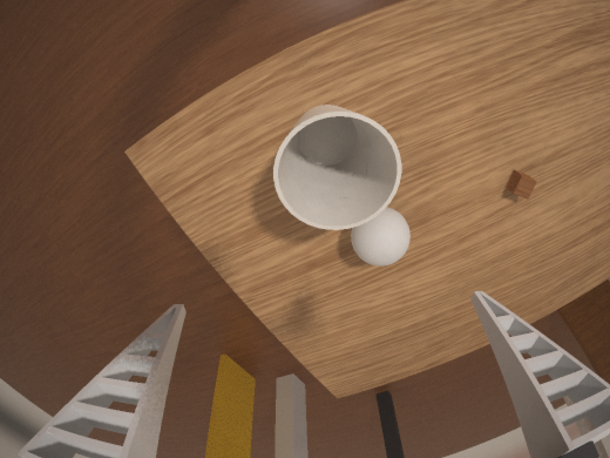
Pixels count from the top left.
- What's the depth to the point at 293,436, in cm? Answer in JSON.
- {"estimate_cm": 144.6}
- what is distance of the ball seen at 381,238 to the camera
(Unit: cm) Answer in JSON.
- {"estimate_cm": 27.1}
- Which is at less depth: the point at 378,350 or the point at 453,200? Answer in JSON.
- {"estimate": "point at 453,200"}
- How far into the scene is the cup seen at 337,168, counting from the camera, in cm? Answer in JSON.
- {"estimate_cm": 27.9}
